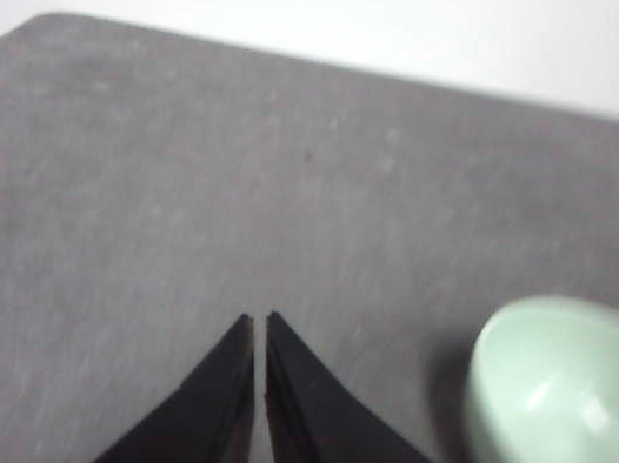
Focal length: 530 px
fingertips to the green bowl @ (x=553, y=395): 24.6 cm
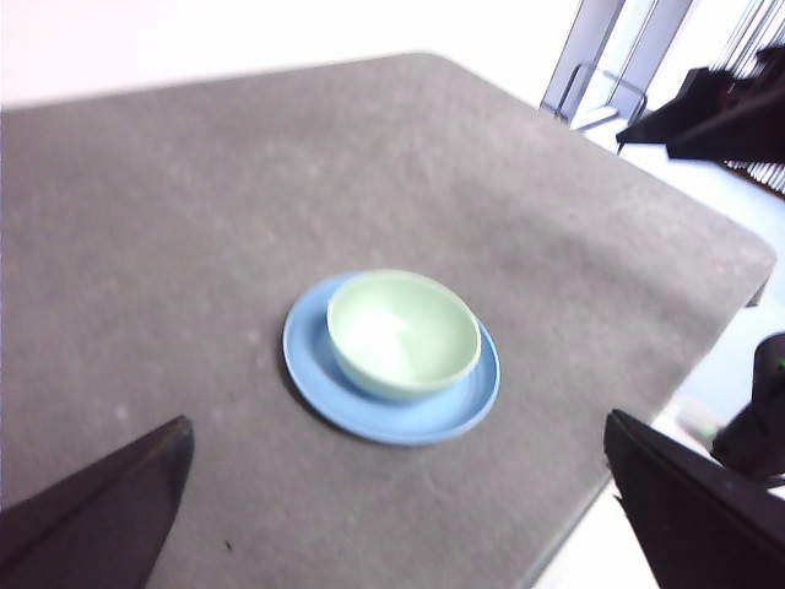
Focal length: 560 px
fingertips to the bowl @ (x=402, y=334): 42.0 cm
